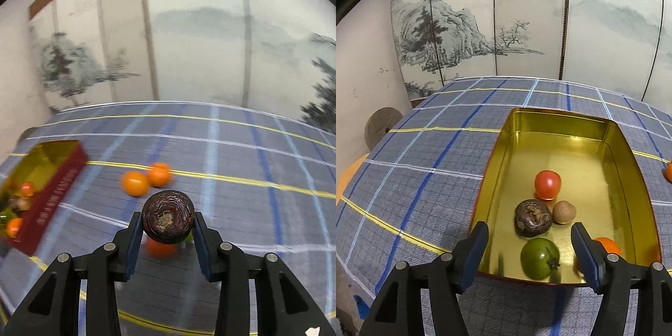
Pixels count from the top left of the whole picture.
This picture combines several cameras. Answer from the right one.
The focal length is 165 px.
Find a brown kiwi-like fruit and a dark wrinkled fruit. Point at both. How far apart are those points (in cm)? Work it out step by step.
Brown kiwi-like fruit: at (564, 211), depth: about 16.5 cm
Dark wrinkled fruit: at (533, 218), depth: about 15.6 cm
Gap in the image plane: about 3.3 cm
Depth gap = 16.5 - 15.6 = 0.9 cm
Total distance = sqrt(gap in the image plane^2 + depth gap^2) = sqrt(3.3^2 + 0.9^2) = 3.4 cm
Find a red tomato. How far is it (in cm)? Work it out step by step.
Position in the image: (547, 185)
Edges: (547, 170), (547, 200)
Apparent size = 200 - 170 = 30 px
Physical size: about 3.4 cm
Distance from the camera = focal length * physical size / apparent size = 165 * 3.4 / 30 = 18.7 cm
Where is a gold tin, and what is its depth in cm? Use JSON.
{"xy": [496, 166], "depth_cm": 19.7}
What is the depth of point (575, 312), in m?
0.12
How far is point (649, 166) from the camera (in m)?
0.24
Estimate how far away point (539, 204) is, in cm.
16.5
